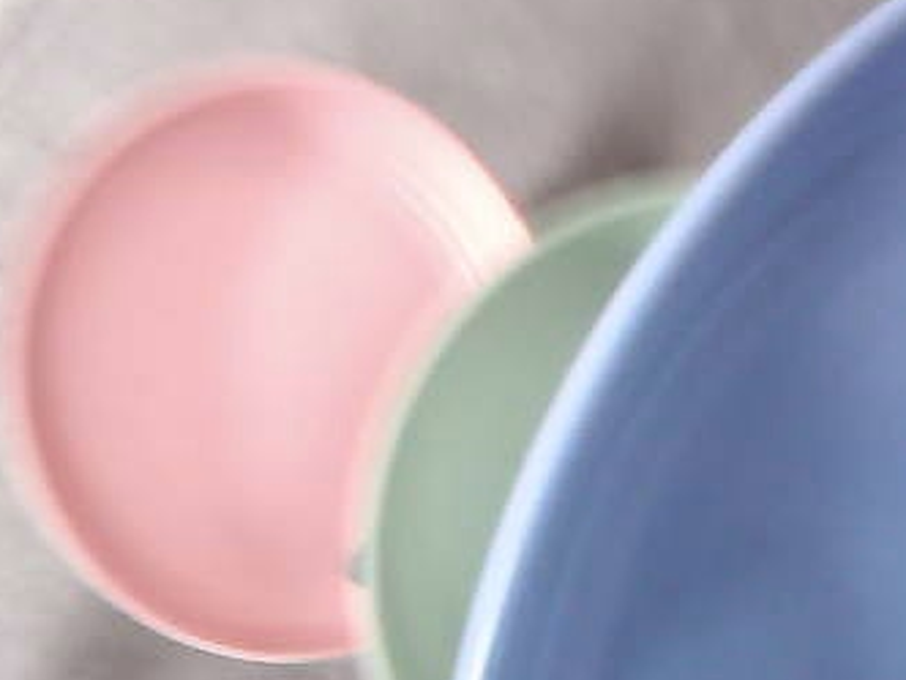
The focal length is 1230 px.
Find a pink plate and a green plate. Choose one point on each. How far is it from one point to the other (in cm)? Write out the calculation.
Pink plate: at (244, 268), depth ≈ 45.7 cm
Green plate: at (462, 430), depth ≈ 33.5 cm
Difference in the image plane ≈ 10.5 cm
Depth difference = 45.7 - 33.5 = 12.2 cm
Distance = √(difference in the image plane² + depth difference²) = √(10.5² + 12.2²) = 16.1 cm
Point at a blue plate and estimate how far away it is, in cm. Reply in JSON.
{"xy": [874, 656], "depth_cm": 14.7}
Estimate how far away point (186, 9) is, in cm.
67.8
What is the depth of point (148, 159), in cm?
43.1
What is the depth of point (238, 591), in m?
0.45
